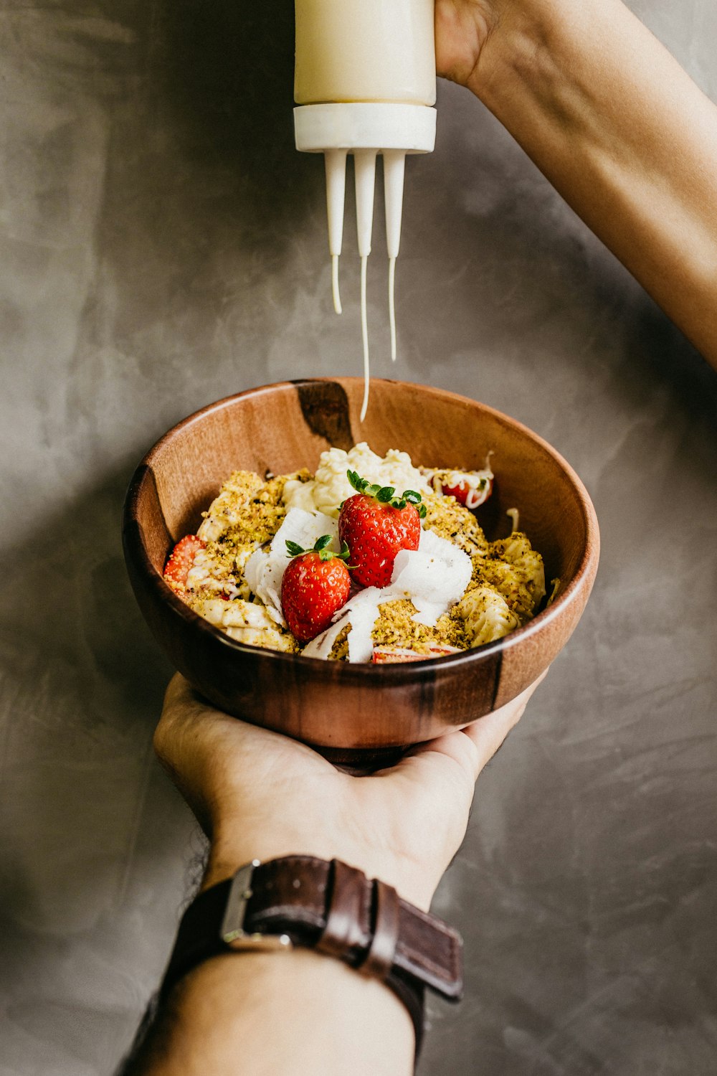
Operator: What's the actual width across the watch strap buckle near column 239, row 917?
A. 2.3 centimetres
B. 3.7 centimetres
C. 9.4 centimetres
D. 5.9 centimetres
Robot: A
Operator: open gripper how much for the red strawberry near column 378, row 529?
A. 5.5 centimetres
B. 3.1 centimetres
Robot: B
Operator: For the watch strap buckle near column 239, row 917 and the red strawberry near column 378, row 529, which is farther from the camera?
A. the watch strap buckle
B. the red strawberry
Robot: B
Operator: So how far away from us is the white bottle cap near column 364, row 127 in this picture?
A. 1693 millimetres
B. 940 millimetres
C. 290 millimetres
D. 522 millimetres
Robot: C
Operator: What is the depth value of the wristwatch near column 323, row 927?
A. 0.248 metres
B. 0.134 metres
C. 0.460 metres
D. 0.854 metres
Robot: A
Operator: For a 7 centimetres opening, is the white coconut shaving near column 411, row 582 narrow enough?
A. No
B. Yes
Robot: B
